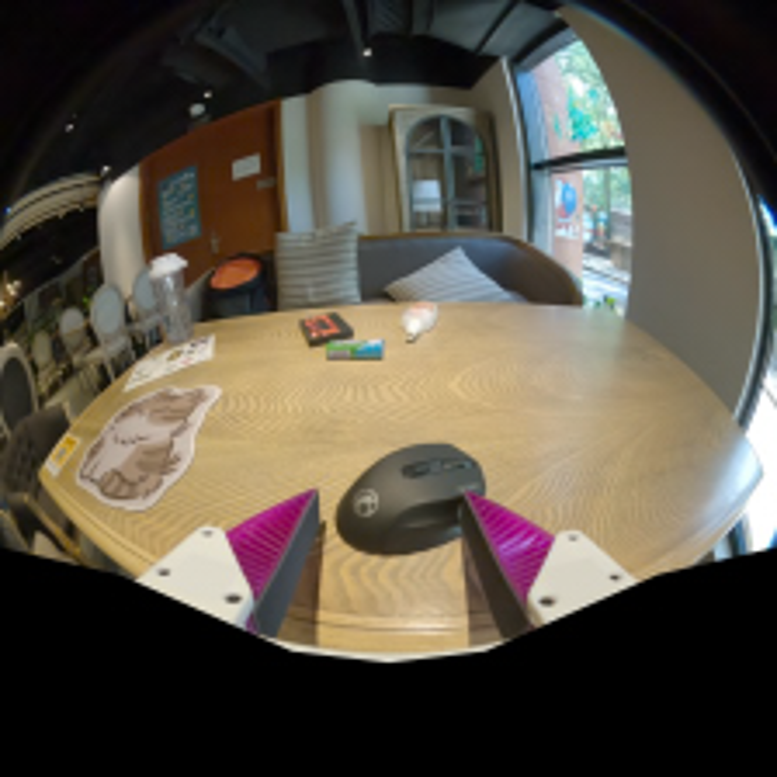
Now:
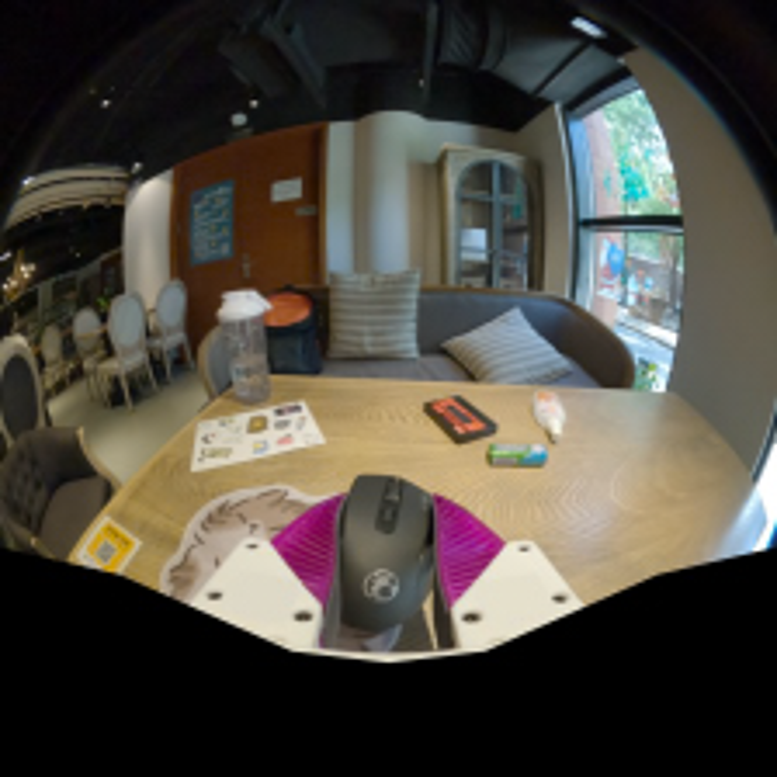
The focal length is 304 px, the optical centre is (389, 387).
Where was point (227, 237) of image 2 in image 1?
[194, 218]
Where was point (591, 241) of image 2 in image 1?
[545, 183]
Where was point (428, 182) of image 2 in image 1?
[382, 142]
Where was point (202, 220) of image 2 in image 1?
[170, 206]
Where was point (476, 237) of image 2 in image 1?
[429, 189]
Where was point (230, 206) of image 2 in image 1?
[195, 189]
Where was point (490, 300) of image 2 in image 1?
[431, 242]
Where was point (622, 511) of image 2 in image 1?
[458, 398]
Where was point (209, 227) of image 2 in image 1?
[177, 211]
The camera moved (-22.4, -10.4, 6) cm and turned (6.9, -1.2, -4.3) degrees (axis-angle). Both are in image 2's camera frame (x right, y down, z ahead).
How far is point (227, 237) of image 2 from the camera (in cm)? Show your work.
Match in image 1: (194, 218)
Lens distortion: too large to triangulate
Depth by eye ≈ 257.6 cm
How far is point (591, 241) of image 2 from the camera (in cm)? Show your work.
Match in image 1: (545, 183)
Lens distortion: too large to triangulate
Depth by eye ≈ 165.1 cm
